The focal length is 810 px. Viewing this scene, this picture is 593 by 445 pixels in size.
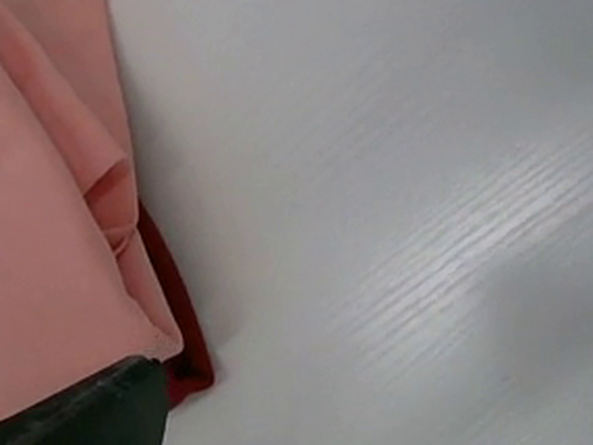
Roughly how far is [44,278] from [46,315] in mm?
13

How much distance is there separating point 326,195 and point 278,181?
21mm

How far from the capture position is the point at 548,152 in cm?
28.4

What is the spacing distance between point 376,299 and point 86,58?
0.490ft

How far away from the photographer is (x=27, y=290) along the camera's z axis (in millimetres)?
298

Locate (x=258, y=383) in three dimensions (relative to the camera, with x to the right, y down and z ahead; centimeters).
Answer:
(-1.5, 6.5, 32.8)

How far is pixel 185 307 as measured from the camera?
33.3cm

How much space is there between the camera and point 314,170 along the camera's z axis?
1.047ft

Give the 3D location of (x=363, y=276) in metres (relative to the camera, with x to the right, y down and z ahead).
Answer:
(0.026, 0.021, 0.311)

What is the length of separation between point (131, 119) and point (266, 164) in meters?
0.063

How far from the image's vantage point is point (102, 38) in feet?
1.139

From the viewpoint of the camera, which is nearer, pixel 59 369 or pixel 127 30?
pixel 59 369

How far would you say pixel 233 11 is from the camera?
1.092 feet

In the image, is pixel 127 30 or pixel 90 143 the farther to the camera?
pixel 127 30

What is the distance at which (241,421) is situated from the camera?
33.1cm

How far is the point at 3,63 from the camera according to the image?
1.014ft

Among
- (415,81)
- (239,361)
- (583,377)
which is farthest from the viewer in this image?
(239,361)

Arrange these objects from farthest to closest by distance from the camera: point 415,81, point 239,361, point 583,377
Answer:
point 239,361 > point 415,81 > point 583,377

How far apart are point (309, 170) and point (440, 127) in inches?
2.13

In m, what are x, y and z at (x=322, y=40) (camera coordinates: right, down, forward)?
(0.011, -0.070, 0.318)

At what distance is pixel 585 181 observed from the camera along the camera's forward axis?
0.915 feet

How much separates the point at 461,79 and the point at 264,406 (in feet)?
0.490

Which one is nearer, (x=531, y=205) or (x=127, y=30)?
(x=531, y=205)
